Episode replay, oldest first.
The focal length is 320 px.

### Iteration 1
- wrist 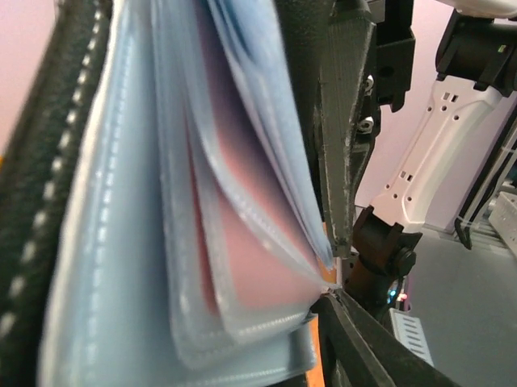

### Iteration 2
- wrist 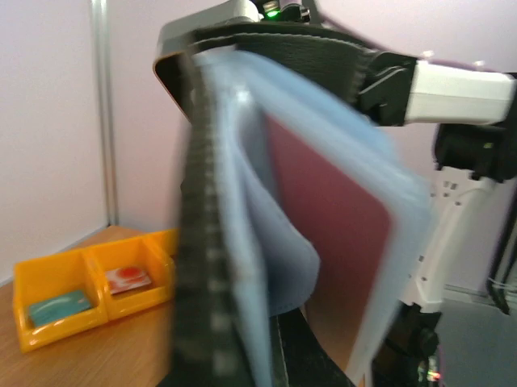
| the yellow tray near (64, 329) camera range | 0.499 m |
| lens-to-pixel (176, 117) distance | 0.806 m |
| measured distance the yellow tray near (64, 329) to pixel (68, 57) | 0.591 m |
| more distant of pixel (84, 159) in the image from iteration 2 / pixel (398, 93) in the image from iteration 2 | pixel (84, 159) in the image from iteration 2 |
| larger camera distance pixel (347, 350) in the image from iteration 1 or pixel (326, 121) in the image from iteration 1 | pixel (326, 121) in the image from iteration 1 |

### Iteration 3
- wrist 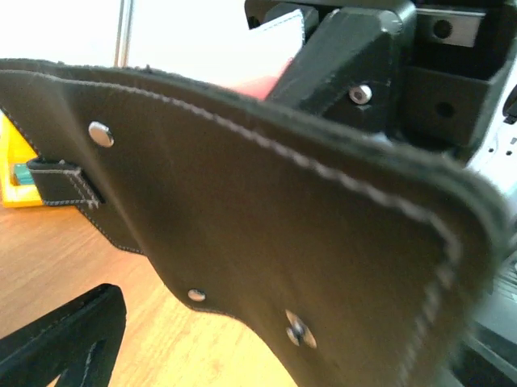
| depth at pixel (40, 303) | 0.354 m |
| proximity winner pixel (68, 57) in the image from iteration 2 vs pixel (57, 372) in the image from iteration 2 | pixel (57, 372) in the image from iteration 2 |
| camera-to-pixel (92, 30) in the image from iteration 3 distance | 0.709 m |
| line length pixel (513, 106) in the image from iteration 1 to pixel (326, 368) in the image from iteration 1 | 0.754 m |
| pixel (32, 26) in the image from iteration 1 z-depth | 0.665 m |
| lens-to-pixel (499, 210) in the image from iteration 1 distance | 0.798 m |
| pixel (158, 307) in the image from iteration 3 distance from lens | 0.399 m |
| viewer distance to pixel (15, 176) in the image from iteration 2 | 0.651 m |
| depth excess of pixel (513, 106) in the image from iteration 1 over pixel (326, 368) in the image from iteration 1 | 0.533 m |
